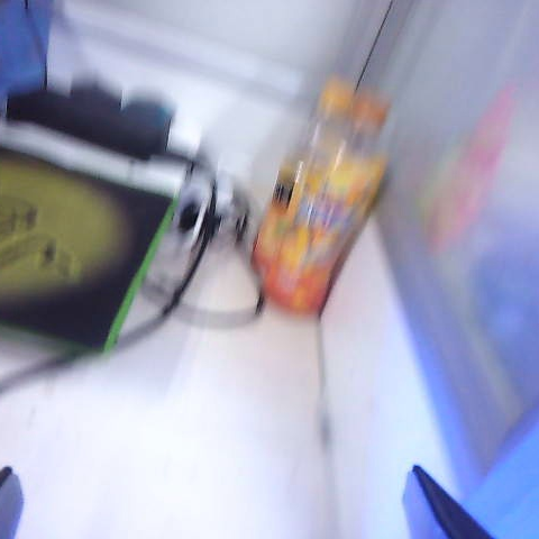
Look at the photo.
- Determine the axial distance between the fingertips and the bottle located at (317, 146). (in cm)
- 37.7 centimeters.
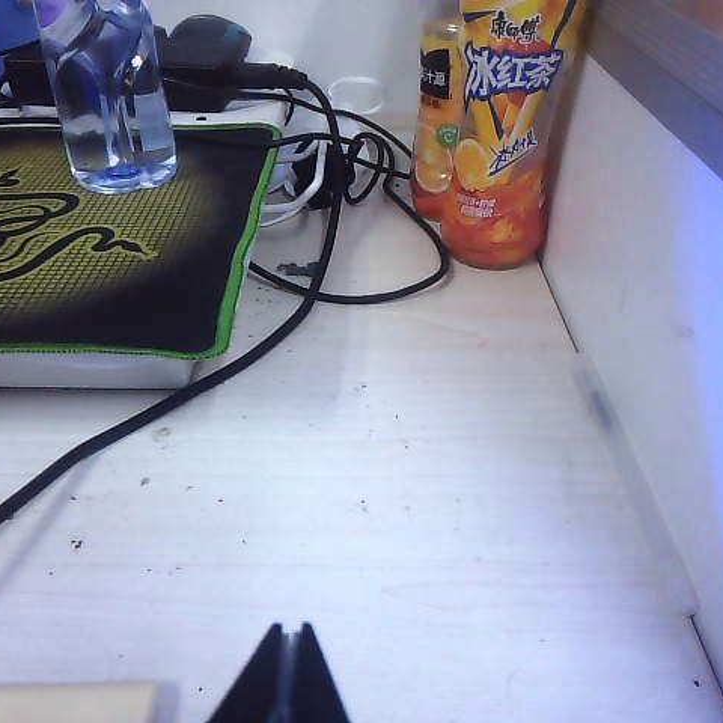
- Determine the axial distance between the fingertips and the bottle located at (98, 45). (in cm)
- 29.6 centimeters.
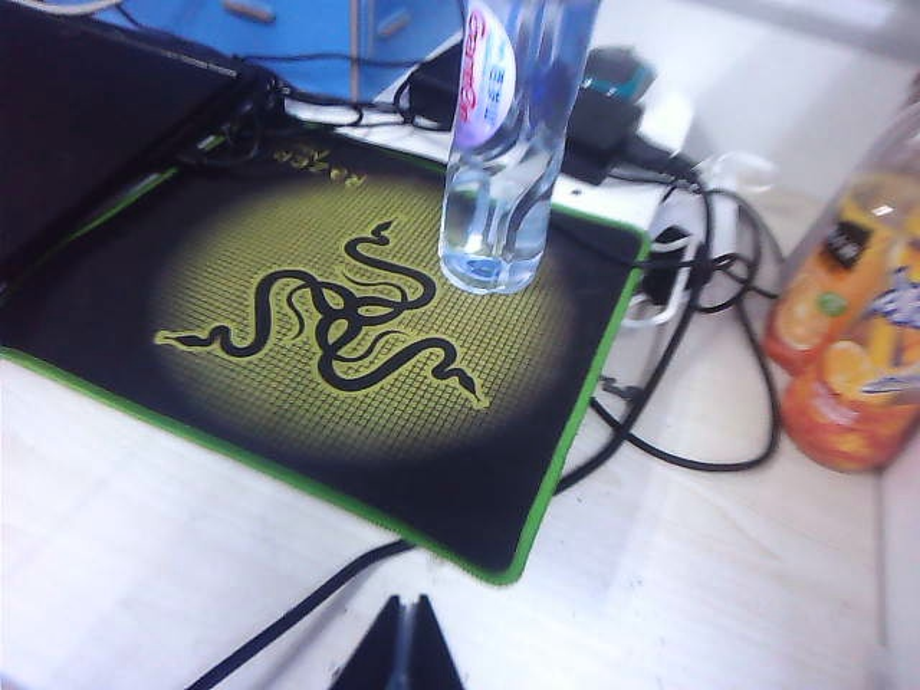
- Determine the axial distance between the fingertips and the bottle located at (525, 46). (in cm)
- 22.3 centimeters.
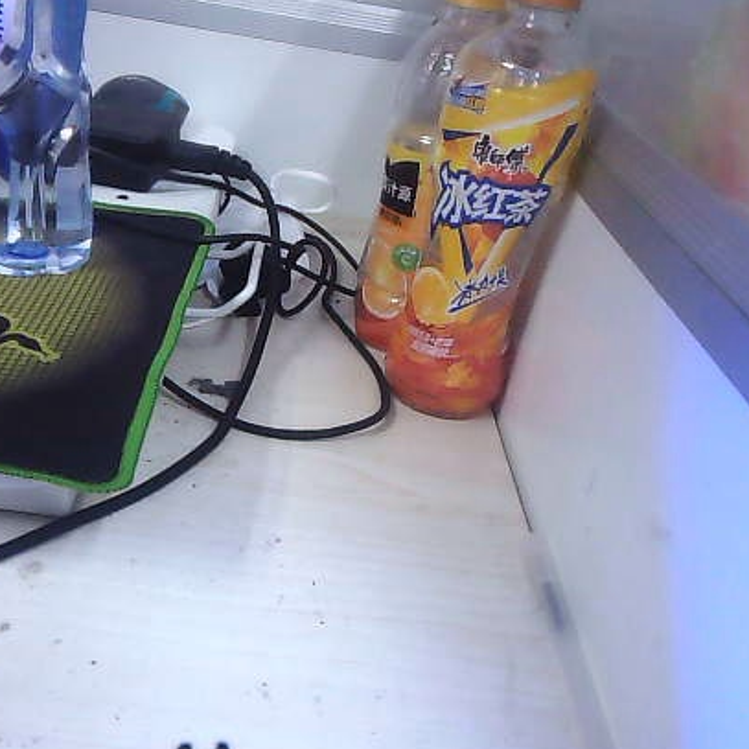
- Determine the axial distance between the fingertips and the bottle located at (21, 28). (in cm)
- 29.7 centimeters.
